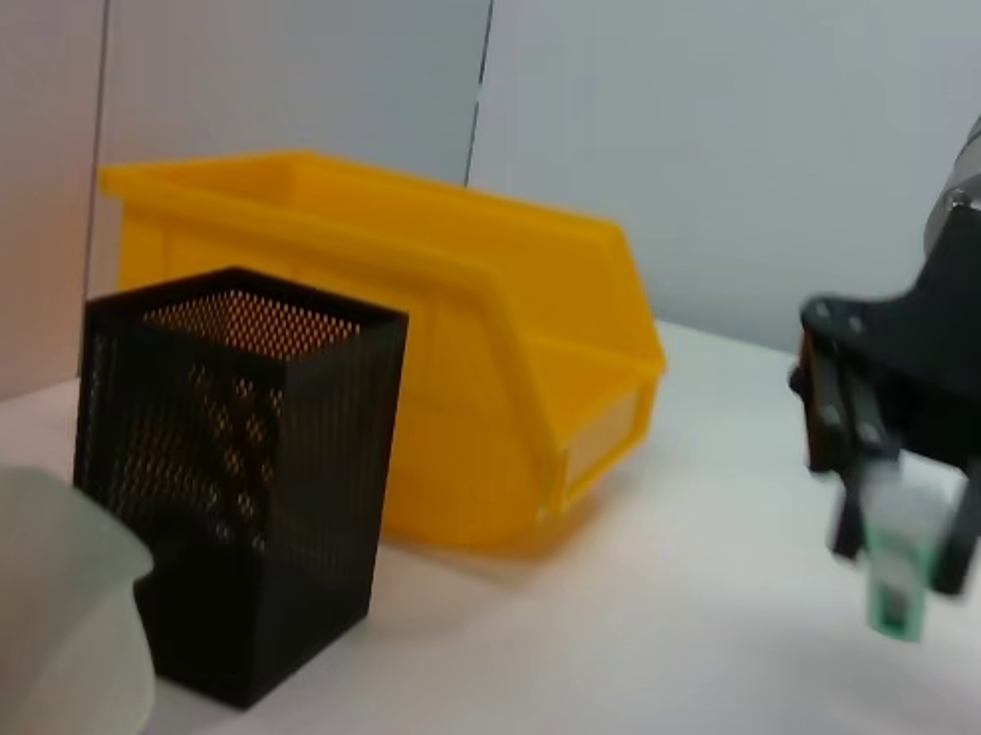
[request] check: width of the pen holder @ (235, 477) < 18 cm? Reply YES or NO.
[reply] YES
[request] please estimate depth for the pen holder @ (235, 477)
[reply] Close to 35.1 cm.
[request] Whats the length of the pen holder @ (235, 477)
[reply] My estimate is 13.8 cm.
